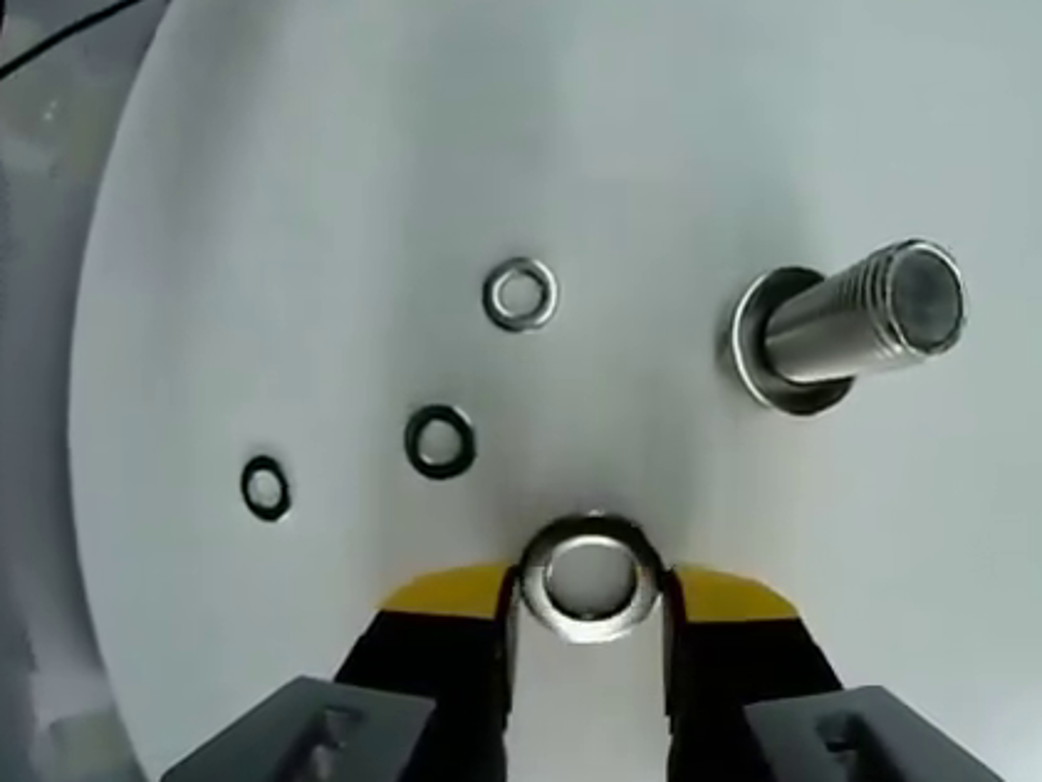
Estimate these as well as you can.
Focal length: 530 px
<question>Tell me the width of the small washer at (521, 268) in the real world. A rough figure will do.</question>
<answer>roughly 2 cm</answer>
